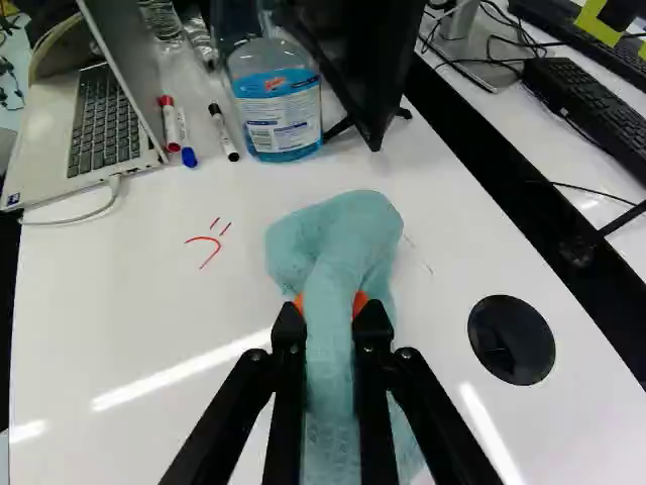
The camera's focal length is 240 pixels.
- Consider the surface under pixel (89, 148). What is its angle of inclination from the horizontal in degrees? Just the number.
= 1
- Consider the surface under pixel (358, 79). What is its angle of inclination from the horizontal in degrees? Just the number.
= 87
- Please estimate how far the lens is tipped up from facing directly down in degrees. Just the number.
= 26
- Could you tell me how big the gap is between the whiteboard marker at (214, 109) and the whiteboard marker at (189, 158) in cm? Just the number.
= 4
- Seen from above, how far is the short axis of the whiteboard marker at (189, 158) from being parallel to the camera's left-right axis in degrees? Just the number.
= 18
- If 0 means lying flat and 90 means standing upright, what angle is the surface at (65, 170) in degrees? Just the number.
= 6
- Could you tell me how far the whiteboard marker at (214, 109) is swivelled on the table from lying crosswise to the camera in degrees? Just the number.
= 67
